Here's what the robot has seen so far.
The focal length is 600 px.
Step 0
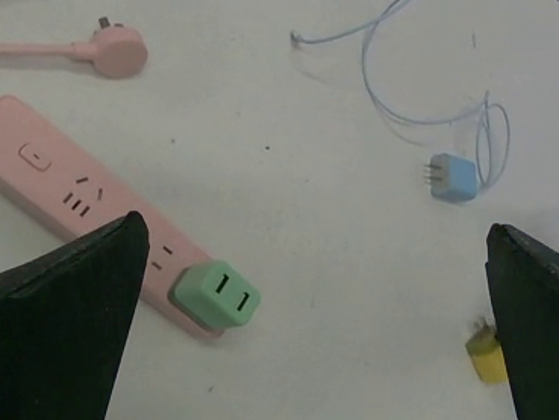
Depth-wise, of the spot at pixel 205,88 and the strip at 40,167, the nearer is the strip at 40,167.
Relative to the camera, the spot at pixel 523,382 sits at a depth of 11.8 centimetres.
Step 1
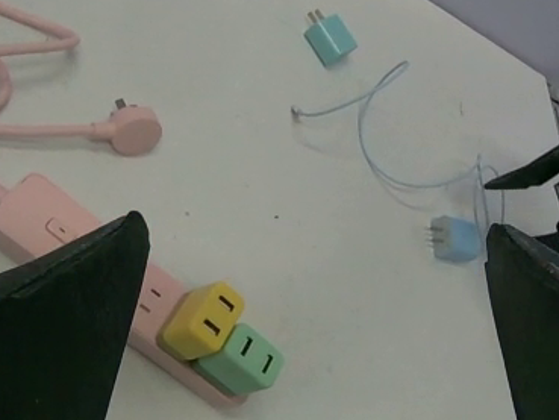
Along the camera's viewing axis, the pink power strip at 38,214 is 37.7 centimetres out.
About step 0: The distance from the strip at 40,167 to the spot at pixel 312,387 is 26.2 centimetres.
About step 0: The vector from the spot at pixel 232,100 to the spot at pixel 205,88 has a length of 2.5 centimetres.
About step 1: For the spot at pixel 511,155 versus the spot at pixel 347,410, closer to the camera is the spot at pixel 347,410.
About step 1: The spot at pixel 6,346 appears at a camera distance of 9.4 centimetres.
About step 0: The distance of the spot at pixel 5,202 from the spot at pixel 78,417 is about 29.2 centimetres.
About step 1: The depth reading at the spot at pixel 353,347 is 51.6 centimetres.
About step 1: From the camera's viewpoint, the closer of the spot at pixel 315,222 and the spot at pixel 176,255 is the spot at pixel 176,255.
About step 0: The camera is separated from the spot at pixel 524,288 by 11.6 centimetres.
